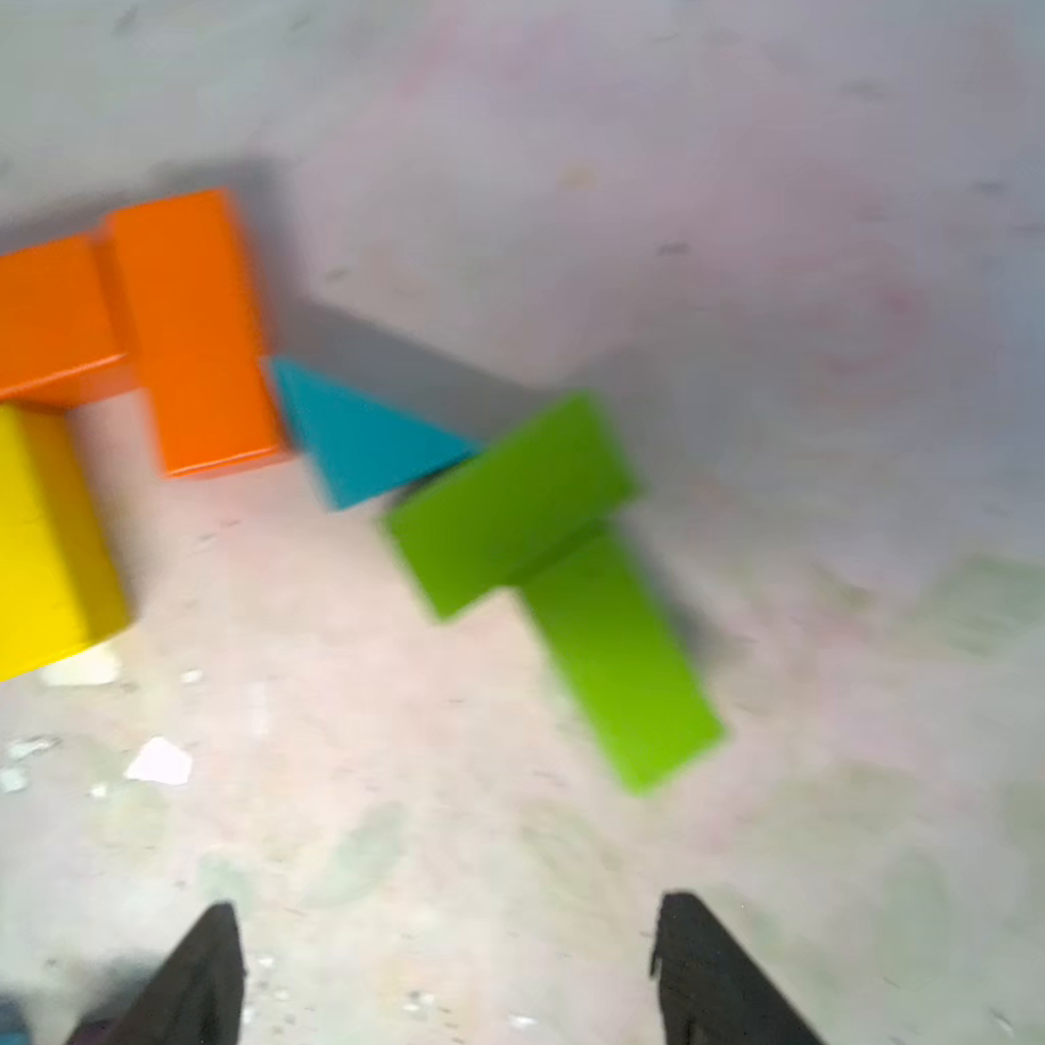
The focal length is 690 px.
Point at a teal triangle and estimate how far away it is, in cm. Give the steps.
Pixel: (365, 440)
Opposite edges: (331, 504), (377, 399)
Apparent size = sqrt((377 - 331)^2 + (504 - 399)^2) = 115 px
True size: about 2.7 cm
Depth = focal length * true size / apparent size = 690 * 2.7 / 115 = 16.2 cm
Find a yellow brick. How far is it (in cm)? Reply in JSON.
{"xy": [17, 537], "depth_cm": 17.0}
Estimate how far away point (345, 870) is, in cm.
20.3
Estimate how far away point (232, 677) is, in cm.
19.9
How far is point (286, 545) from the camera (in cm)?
19.8
